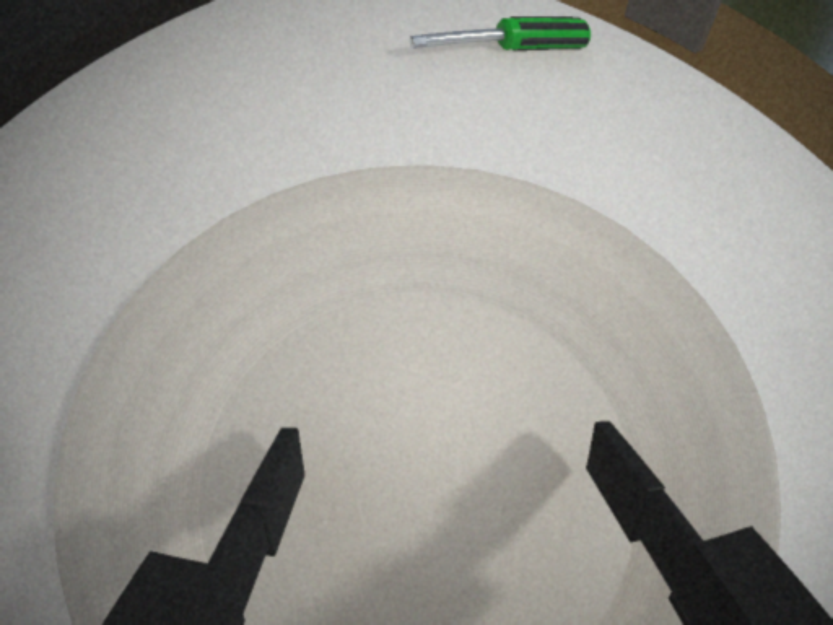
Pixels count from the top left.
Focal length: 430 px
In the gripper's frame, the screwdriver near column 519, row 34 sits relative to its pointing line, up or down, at 202 millimetres up.
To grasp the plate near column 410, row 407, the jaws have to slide left.
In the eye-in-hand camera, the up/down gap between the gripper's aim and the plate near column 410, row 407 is 4 millimetres up.
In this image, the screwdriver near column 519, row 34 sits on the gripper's right.
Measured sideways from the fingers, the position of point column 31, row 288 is 226 millimetres to the left.
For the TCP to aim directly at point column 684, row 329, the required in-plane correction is 93 millimetres to the right and 29 millimetres up.
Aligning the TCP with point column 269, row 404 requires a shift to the left.
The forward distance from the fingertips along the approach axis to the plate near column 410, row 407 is 23 millimetres.
